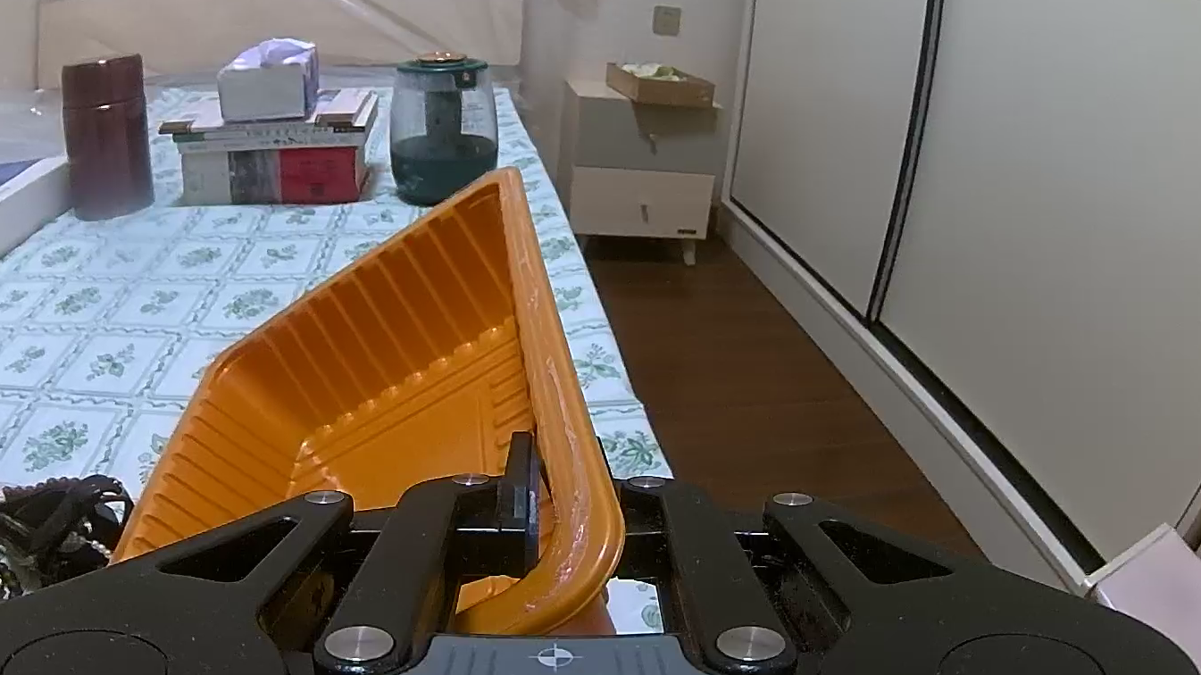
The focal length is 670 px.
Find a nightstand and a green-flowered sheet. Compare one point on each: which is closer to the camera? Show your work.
Nightstand: pixel (637, 170), depth ≈ 181.9 cm
Green-flowered sheet: pixel (71, 356), depth ≈ 41.3 cm
Compare the depths: 41.3 < 181.9
Answer: green-flowered sheet
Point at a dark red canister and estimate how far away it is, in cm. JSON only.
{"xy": [106, 114], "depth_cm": 64.7}
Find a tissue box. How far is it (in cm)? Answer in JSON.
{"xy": [270, 82], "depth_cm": 66.4}
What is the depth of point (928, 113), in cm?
117.7
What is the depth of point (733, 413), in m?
1.337
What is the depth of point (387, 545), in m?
0.077
